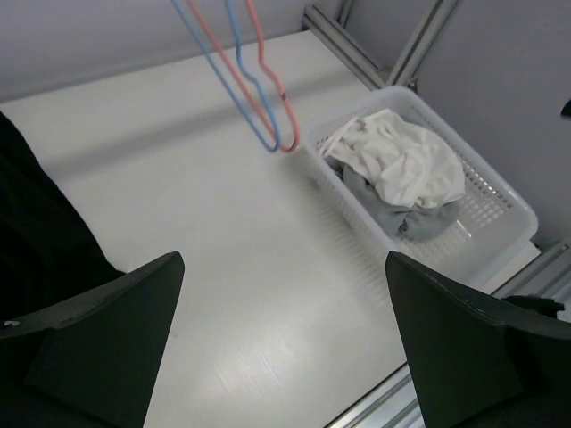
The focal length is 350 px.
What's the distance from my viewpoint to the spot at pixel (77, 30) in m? 0.602
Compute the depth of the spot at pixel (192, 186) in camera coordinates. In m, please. 0.589
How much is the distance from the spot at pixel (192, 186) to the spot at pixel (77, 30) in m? 0.343
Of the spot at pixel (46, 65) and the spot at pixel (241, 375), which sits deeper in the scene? spot at pixel (46, 65)
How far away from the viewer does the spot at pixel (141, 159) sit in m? 0.596
